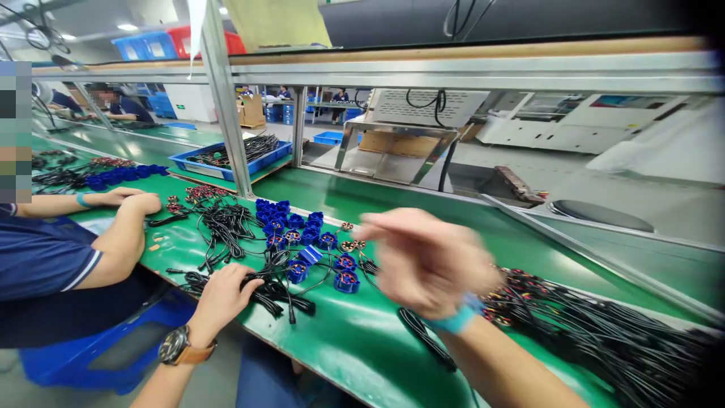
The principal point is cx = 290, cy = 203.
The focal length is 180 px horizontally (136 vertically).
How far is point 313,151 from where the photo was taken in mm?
1513

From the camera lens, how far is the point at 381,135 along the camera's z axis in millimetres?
1221

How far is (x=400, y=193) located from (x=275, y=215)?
0.642 meters

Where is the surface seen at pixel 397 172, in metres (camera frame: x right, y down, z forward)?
(0.587, -0.225, 0.979)

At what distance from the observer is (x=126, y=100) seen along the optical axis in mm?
2138

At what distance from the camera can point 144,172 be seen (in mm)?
834

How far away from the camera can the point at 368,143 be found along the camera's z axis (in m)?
1.262

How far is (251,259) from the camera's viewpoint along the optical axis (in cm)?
46.0

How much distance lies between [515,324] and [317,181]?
76.1 cm

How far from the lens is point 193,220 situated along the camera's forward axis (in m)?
0.599

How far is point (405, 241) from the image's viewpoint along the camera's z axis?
0.118m

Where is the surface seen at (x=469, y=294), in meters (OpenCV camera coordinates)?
(0.161, 0.108, 0.160)

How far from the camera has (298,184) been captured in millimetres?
876

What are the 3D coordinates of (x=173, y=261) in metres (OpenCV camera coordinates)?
(-0.294, 0.193, 0.450)
